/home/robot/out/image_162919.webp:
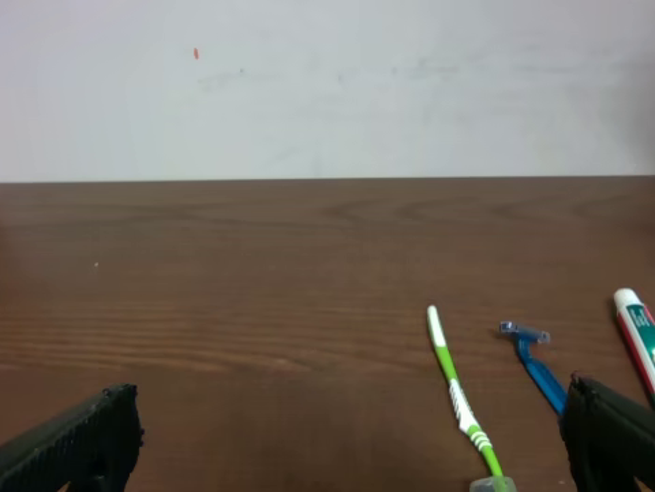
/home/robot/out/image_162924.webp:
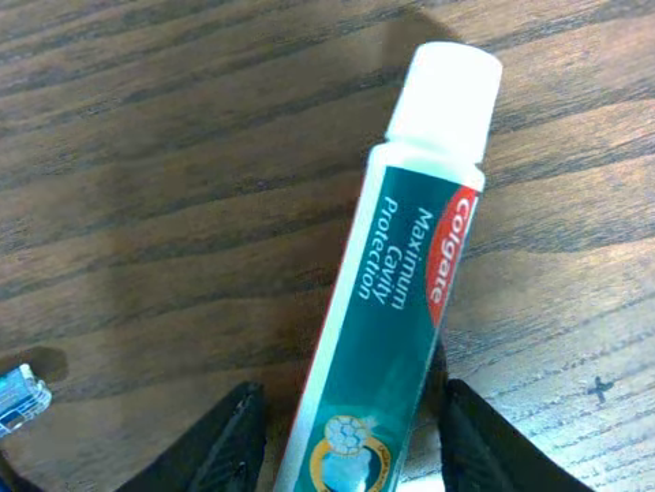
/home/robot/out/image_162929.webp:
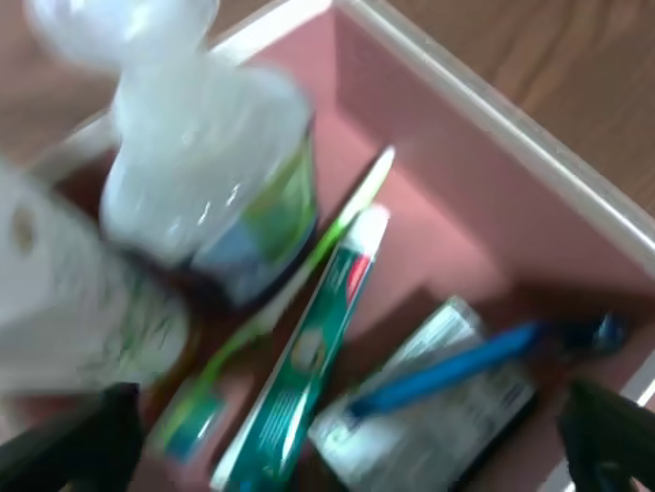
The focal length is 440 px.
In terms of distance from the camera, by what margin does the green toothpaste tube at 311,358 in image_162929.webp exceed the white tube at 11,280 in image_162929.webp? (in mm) 96
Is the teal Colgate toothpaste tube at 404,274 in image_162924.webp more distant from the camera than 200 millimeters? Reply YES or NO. NO
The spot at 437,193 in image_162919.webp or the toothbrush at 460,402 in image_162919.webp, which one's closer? toothbrush at 460,402 in image_162919.webp
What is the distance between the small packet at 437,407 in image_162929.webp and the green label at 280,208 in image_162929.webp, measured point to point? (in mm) 106
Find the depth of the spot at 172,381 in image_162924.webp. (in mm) 98
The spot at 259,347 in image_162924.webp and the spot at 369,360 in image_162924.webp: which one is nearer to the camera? spot at 369,360 in image_162924.webp
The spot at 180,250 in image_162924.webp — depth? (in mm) 96
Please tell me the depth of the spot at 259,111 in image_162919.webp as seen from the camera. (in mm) 574
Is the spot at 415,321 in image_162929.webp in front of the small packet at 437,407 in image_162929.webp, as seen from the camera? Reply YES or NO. NO
